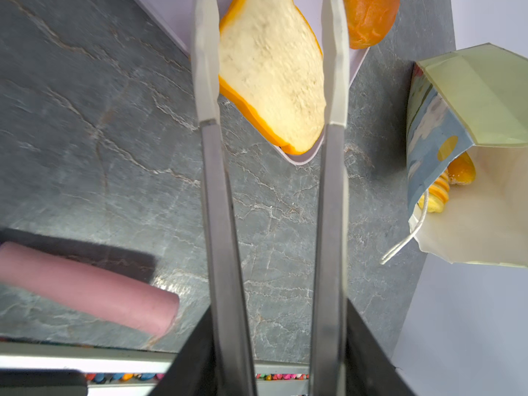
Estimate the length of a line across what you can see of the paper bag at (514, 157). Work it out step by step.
Physical size ≈ 25.5 cm
Opposite edges: (514, 53), (514, 265)
Apparent size = 265 − 53 = 212 px
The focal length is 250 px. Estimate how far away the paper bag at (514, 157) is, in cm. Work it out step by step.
Depth = focal length × physical size ÷ apparent size = 250 × 25.5 ÷ 212 = 30.1 cm
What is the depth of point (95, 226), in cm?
16.1
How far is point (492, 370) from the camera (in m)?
0.609
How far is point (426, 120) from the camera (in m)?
0.343
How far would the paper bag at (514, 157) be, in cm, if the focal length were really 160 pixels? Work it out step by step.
Depth = focal length × physical size ÷ apparent size = 160 × 25.5 ÷ 212 = 19.2 cm
